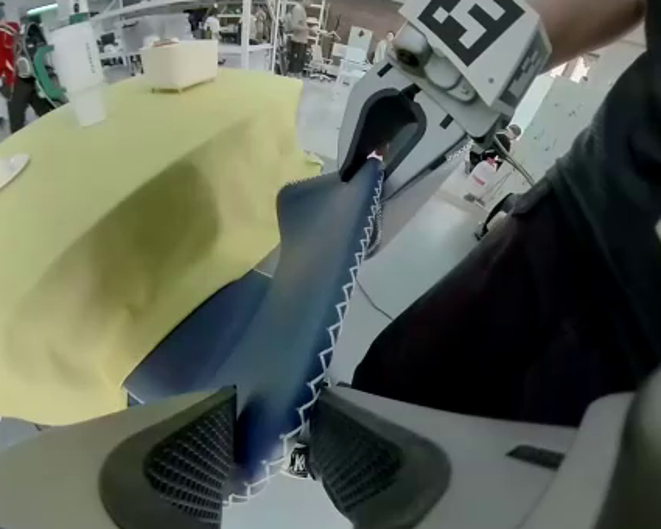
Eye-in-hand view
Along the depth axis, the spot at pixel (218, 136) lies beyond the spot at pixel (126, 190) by 0.140 m.
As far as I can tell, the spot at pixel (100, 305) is 0.209 m from the camera.
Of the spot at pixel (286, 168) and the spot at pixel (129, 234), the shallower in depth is the spot at pixel (129, 234).
